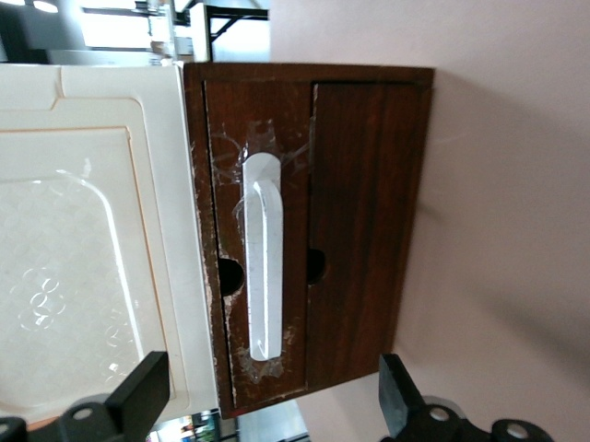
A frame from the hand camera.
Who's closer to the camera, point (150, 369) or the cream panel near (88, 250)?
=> Point (150, 369)
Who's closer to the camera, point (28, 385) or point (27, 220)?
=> Point (27, 220)
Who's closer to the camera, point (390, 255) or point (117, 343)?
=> Point (117, 343)
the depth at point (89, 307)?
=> Around 29.2cm
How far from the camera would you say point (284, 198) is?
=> Around 30.2cm
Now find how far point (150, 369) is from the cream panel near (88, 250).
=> Around 18.6cm
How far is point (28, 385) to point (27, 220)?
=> Around 15.1cm
